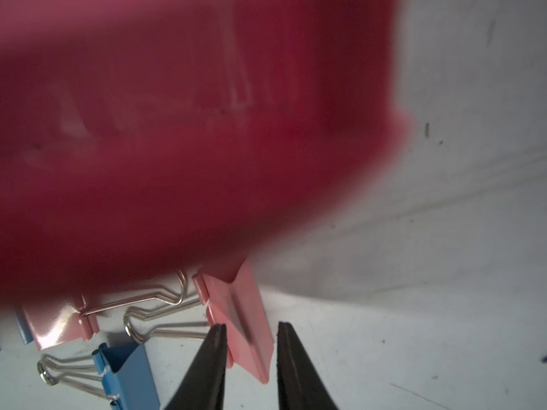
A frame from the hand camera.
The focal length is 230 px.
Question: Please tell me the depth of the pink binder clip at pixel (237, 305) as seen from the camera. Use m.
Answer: 0.104 m.

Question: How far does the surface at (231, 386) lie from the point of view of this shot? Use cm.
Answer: Roughly 13.0 cm from the viewpoint.

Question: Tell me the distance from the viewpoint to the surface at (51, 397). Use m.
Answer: It's 0.143 m away.

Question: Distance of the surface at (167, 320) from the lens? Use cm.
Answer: It's about 12.0 cm away.

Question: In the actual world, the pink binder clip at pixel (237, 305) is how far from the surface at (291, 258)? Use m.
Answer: Best guess: 0.031 m.

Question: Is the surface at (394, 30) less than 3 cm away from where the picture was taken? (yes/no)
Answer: No

